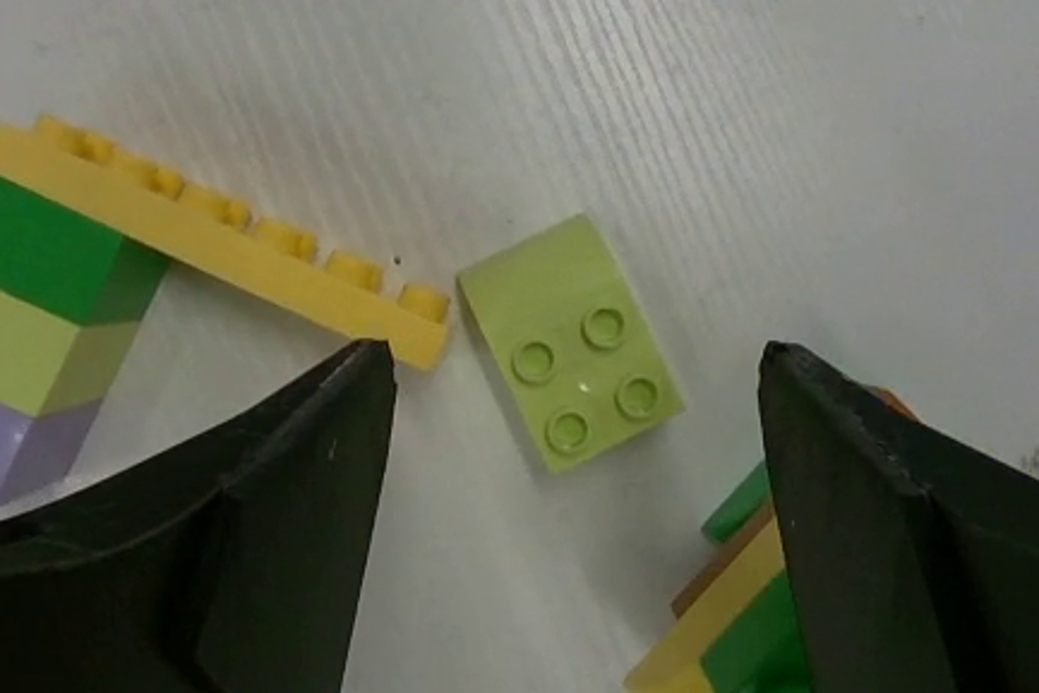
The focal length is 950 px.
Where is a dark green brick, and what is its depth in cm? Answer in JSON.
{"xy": [17, 243], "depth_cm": 17.4}
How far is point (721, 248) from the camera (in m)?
0.217
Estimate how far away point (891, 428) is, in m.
0.102
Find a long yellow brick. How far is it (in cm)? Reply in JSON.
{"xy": [200, 226], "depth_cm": 17.9}
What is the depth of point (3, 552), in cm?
6.9
